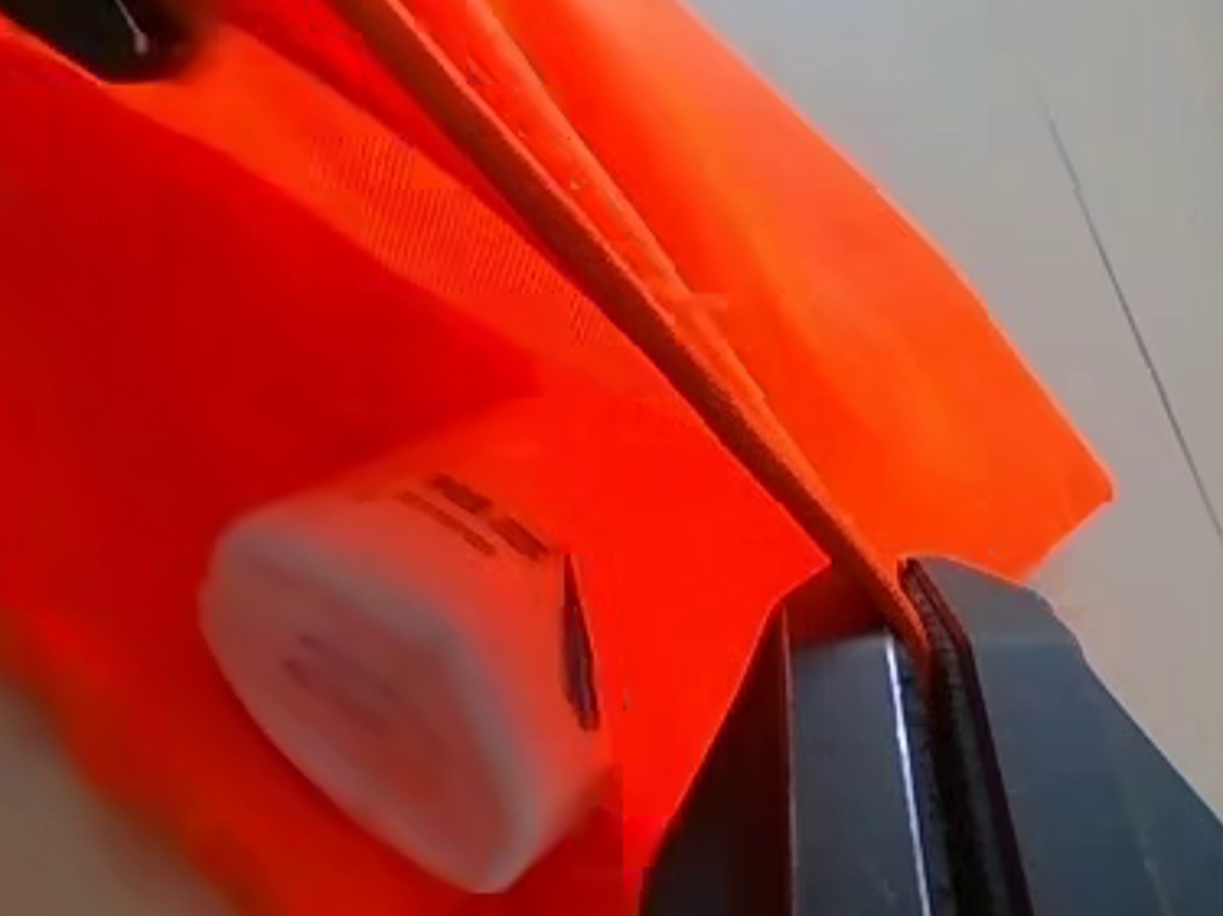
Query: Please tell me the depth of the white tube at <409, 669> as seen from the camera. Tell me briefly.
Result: From the viewpoint of this photo, the white tube at <409, 669> is 11.9 centimeters away.
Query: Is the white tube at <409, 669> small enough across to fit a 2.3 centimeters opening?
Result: no
